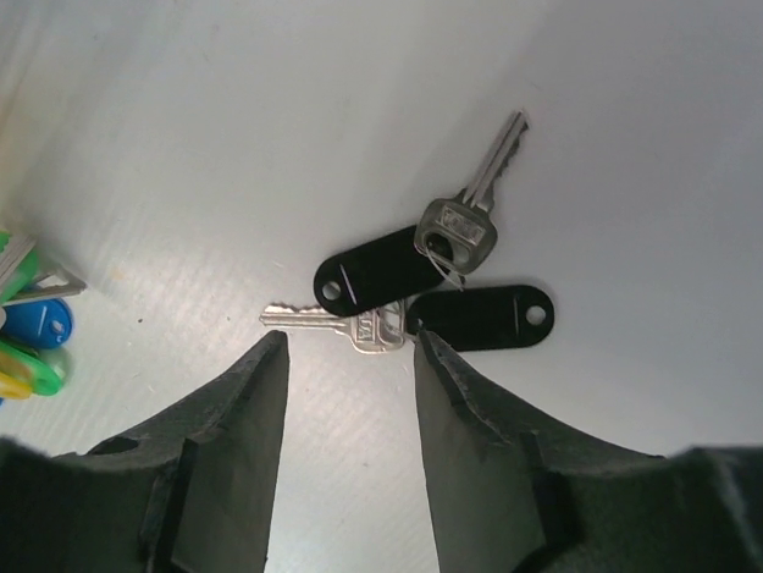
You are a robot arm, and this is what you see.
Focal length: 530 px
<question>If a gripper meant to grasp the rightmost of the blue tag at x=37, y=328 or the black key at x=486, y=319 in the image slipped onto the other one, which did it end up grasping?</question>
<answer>the blue tag</answer>
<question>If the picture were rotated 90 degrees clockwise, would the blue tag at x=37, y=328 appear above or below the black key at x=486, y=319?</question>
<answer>above</answer>
